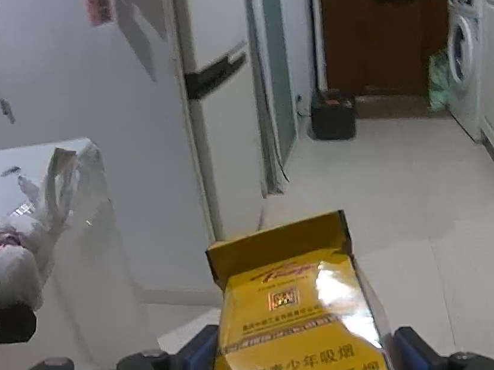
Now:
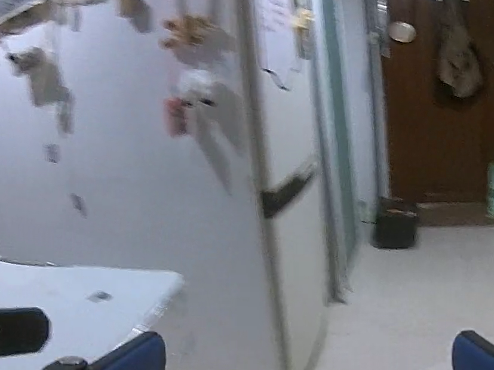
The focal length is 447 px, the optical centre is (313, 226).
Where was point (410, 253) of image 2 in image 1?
[349, 145]
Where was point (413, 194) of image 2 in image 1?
[351, 87]
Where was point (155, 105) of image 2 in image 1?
out of view
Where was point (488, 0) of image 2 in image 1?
out of view
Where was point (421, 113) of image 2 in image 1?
[358, 7]
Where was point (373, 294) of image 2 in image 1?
[311, 184]
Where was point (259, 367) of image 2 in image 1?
[195, 259]
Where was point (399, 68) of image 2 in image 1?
out of view
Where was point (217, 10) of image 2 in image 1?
out of view
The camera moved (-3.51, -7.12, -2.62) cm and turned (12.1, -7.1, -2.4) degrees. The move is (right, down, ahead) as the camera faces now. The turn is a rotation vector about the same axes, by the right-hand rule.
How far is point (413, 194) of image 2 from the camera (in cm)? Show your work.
In image 1: (351, 87)
Lens distortion: too large to triangulate
Depth by eye ≈ 310.0 cm
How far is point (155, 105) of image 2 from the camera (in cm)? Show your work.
In image 1: out of view, so can't triangulate
Depth by eye ≈ 107.8 cm
